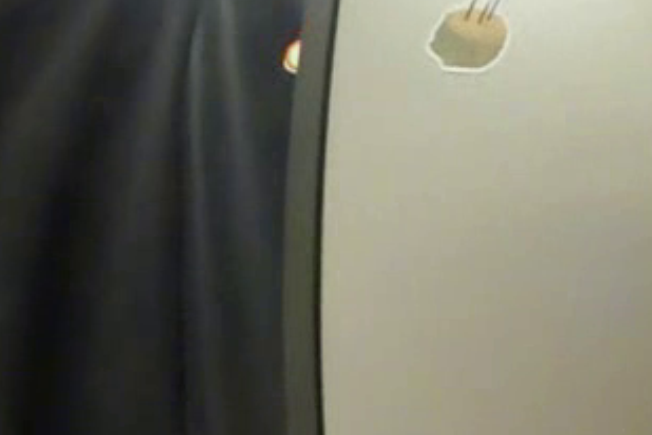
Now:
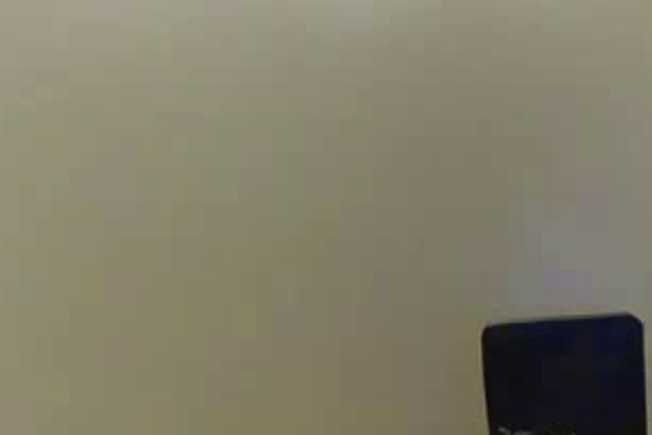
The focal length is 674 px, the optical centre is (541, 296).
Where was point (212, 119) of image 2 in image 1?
[619, 236]
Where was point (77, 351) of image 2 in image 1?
[509, 364]
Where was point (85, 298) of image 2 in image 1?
[521, 333]
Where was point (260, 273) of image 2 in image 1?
[644, 327]
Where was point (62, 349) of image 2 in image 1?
[497, 362]
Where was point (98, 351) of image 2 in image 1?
[526, 365]
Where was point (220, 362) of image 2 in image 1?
[612, 374]
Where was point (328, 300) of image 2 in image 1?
out of view
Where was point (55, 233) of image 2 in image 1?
[501, 290]
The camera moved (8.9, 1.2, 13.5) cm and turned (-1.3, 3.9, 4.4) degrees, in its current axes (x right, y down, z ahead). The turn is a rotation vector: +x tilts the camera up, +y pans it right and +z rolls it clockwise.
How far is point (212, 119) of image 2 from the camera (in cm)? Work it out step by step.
In image 1: (619, 236)
Lens distortion: too large to triangulate
Depth by eye ≈ 14.2 cm
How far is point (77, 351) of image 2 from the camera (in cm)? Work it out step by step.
In image 1: (509, 364)
Lens distortion: too large to triangulate
Depth by eye ≈ 14.4 cm
